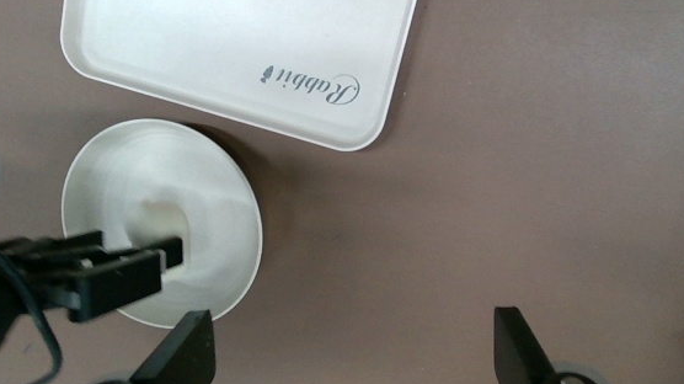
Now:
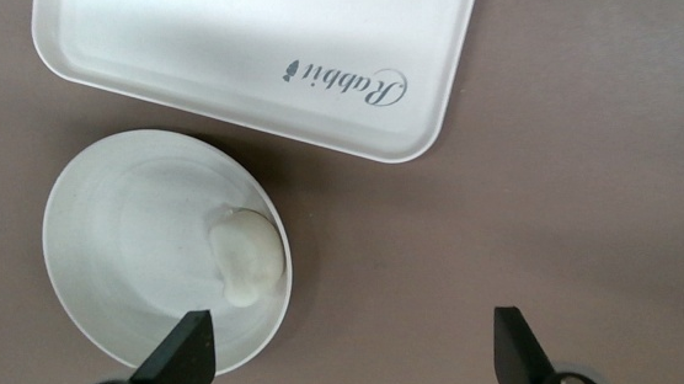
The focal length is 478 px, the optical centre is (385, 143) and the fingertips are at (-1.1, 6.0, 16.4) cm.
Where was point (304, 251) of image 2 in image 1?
[274, 225]
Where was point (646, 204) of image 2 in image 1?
[554, 192]
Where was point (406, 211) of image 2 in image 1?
[357, 192]
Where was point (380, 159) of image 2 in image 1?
[336, 148]
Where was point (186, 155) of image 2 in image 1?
[180, 141]
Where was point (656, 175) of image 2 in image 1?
[562, 167]
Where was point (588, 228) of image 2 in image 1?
[508, 211]
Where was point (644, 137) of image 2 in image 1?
[551, 135]
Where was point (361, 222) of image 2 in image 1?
[320, 201]
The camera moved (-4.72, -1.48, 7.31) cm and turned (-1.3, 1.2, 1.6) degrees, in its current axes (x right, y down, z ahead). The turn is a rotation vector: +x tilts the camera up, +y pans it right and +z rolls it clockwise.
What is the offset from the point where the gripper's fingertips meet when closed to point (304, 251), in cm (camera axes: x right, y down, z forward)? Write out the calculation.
Same point in image 1: (274, 225)
Lens distortion: small
Without the rotation = (274, 225) rotated by (1.3, -1.2, -1.6) degrees = (266, 217)
Disparity in x = 266 - 304 = -38 px
Pixels from centre = 266 - 385 = -119 px
Depth = (focal length * move right - pixels from centre * move ahead) / disparity = (478 * (-4.72) - (-119) * 7.31) / (-38) = (-2256.16 - (-869.89)) / (-38) = -1386.27 / (-38) = 36.5 cm
Right of the camera = (x - centre x) * depth / focal length = (304 - 385) * 36.5 / 478 = -6.2 cm
Down from the camera = (y - centre y) * depth / focal length = (251 - 143) * 36.5 / 478 = 8.2 cm
Offset = (right, down, depth) - fingertips = (-6.2, 8.2, 36.5) - (-1.1, 6.0, 16.4) = (-5.1, 2.2, 20.1) cm
Would closing now pinch that exact spot? no
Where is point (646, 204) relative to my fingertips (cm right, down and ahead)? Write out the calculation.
Same point in image 1: (554, 192)
Lens distortion: small
Without the rotation = (554, 192) rotated by (1.3, -1.2, -1.6) degrees = (544, 176)
Disparity in x = 544 - 646 = -102 px
Pixels from centre = 544 - 385 = 159 px
Depth = (focal length * move right - pixels from centre * move ahead) / disparity = (478 * (-4.72) - 159 * 7.31) / (-102) = (-2256.16 - 1162.29) / (-102) = -3418.45 / (-102) = 33.5 cm
Right of the camera: about 18.5 cm
Down from the camera: about 4.4 cm
Offset = (right, down, depth) - fingertips = (18.5, 4.4, 33.5) - (-1.1, 6.0, 16.4) = (19.6, -1.6, 17.1) cm
Would closing now pinch that exact spot? no
